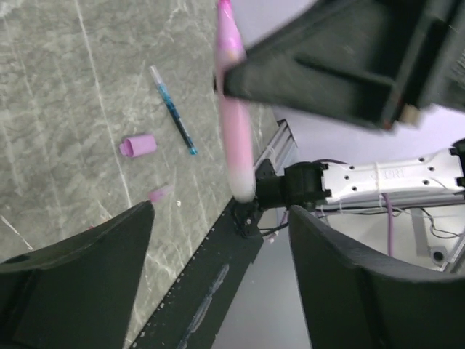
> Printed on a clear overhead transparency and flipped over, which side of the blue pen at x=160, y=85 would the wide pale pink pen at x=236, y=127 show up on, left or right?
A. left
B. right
A. left
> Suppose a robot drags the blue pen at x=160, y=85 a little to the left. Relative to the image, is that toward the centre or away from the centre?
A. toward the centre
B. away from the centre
B. away from the centre
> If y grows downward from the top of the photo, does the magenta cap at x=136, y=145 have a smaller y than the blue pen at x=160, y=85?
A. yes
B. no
B. no
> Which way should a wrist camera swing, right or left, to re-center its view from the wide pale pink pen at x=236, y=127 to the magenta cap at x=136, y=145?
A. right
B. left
B. left
